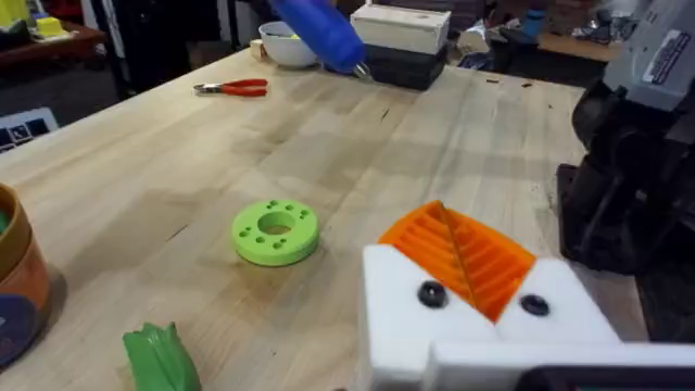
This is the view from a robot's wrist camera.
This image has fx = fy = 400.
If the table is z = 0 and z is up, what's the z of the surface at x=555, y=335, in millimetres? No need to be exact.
Roughly 218 mm
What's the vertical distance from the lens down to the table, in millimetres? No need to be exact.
Roughly 285 mm
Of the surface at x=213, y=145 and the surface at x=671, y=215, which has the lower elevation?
The surface at x=213, y=145
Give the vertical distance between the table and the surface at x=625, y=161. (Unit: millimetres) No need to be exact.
Roughly 104 mm
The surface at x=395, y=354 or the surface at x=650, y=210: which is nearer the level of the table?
The surface at x=650, y=210
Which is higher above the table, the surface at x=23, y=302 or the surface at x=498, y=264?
The surface at x=498, y=264
